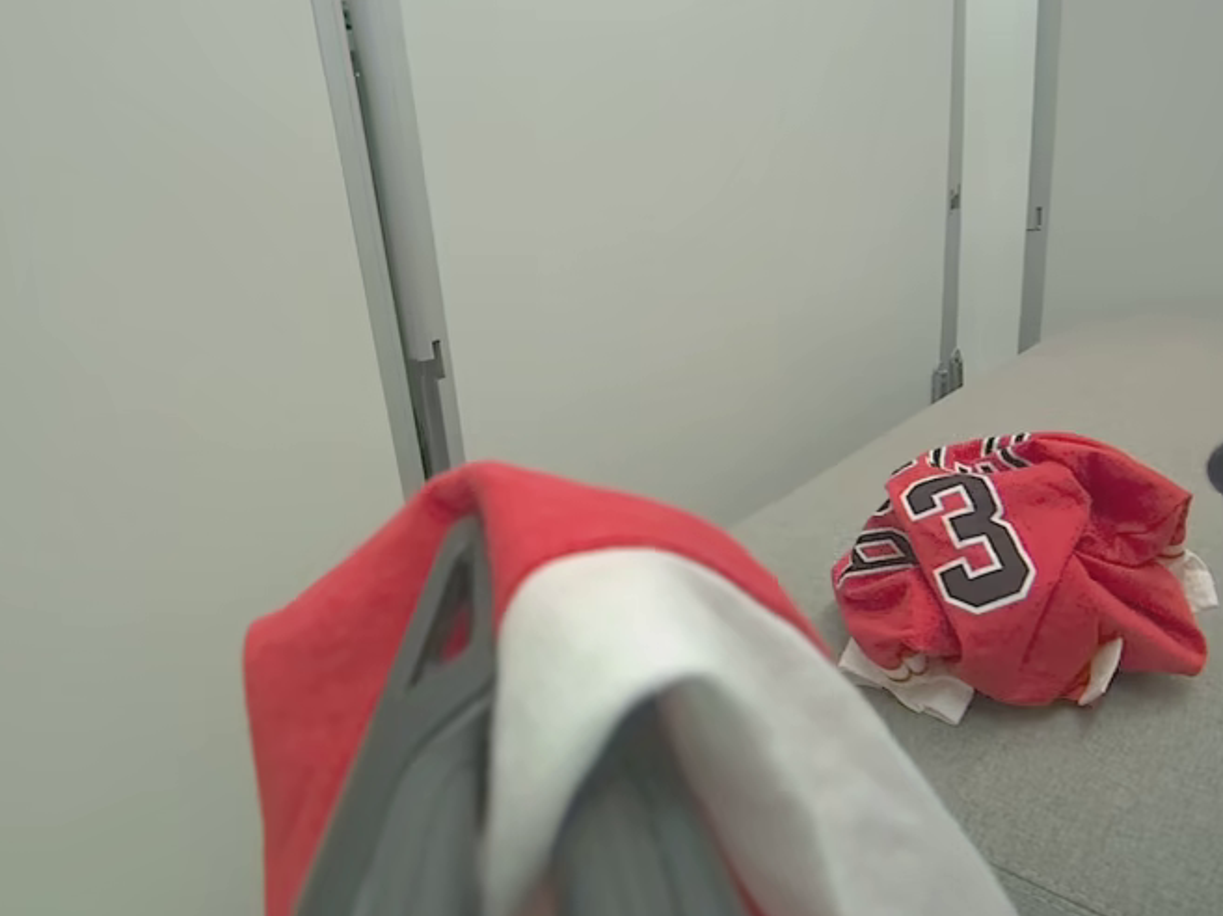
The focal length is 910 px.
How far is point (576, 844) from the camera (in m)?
0.066
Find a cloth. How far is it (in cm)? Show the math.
Position in the image: (1021, 579)
Endpoints: (998, 437), (1038, 702)
Size in the image = sqrt((1038 - 998)^2 + (702 - 437)^2) = 268 px
Actual size ≈ 13.7 cm
Distance = focal length * actual size / size in the image = 910 * 13.7 / 268 = 46.5 cm
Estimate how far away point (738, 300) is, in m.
1.096
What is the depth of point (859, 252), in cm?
128.1
